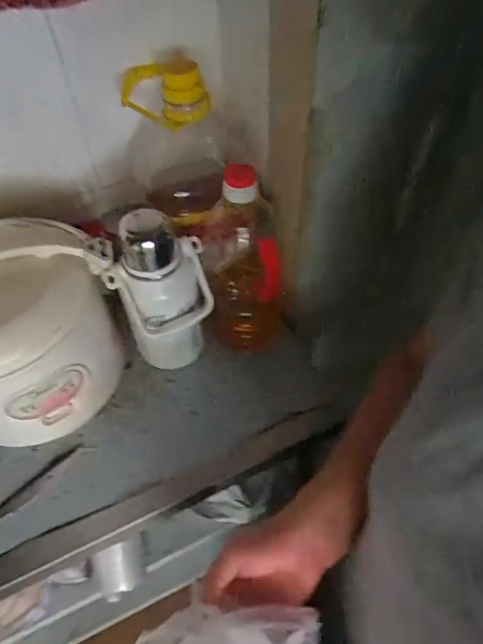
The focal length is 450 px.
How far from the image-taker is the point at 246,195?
0.487 m

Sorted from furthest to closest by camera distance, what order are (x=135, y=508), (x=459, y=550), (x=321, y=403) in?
(x=321, y=403)
(x=135, y=508)
(x=459, y=550)

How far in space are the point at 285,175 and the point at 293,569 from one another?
1.724 feet

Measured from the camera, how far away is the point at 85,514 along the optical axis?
1.759 feet

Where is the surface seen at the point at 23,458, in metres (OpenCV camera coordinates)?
(-0.284, 0.177, 0.579)

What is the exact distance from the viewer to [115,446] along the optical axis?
1.926ft

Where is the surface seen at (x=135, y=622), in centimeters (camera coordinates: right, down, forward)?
(-25.7, 72.6, 108.4)

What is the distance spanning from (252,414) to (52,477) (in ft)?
0.882

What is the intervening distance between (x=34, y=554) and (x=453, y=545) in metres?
0.469

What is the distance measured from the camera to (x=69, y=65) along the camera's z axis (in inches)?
20.97

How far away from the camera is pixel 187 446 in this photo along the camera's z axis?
0.585m

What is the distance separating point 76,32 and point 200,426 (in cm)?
49.4

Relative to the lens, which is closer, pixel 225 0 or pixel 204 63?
pixel 225 0

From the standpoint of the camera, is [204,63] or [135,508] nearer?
[135,508]

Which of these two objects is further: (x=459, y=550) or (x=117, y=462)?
(x=117, y=462)

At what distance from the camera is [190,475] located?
56.2 cm

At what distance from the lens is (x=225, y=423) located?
602 millimetres

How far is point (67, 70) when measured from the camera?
0.539m

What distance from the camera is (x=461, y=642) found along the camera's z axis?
0.703 feet

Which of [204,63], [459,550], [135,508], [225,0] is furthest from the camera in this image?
[204,63]

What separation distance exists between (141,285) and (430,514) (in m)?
0.387

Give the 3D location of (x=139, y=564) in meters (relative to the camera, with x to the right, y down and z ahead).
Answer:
(-0.166, 0.392, 0.725)

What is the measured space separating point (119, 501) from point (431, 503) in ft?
1.348
